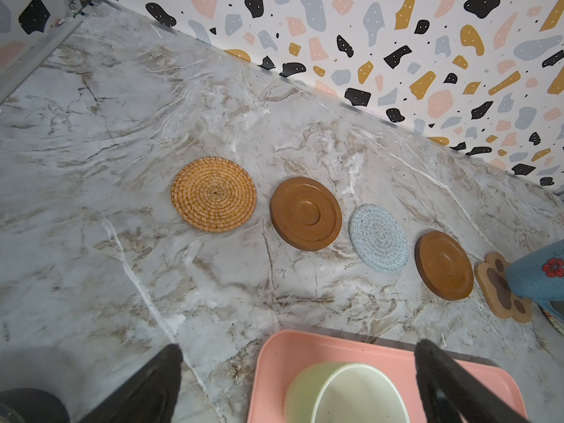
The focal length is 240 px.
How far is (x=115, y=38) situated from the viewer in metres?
0.401

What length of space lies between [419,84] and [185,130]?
17.99 inches

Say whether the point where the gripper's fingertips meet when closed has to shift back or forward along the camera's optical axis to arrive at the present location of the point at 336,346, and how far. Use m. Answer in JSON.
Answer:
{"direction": "forward", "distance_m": 0.186}

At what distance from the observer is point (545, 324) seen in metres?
0.389

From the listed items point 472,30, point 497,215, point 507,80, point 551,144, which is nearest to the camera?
point 472,30

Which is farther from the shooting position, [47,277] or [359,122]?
[359,122]

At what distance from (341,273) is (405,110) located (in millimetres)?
407

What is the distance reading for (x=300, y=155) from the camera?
402 millimetres

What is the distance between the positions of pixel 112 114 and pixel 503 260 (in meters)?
0.683

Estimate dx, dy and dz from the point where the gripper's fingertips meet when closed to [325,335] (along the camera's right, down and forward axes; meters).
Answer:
(0.049, 0.088, 0.192)

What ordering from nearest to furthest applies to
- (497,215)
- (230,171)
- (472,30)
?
1. (230,171)
2. (472,30)
3. (497,215)

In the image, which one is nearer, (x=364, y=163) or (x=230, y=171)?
(x=230, y=171)

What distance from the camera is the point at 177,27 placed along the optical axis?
47.2 cm

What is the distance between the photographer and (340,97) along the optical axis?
52.8 centimetres

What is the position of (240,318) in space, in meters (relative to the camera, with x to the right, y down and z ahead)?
(-0.046, 0.114, 0.268)

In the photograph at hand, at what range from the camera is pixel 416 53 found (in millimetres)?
440

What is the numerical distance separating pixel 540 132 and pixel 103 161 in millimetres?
845

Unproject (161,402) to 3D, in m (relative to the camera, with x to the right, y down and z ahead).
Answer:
(-0.041, 0.061, 0.081)

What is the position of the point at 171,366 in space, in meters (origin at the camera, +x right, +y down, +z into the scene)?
(-0.040, 0.052, 0.086)

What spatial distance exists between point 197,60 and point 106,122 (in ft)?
0.615

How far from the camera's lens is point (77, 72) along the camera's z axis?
0.355 meters

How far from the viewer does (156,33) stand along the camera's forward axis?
17.01 inches

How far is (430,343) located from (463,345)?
35.3 centimetres

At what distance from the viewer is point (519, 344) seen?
1.167 ft

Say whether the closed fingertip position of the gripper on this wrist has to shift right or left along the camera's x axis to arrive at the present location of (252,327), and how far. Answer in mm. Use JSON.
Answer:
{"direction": "left", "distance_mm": 38}

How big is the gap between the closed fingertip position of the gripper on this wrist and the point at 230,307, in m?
0.196

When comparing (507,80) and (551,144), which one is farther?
(551,144)
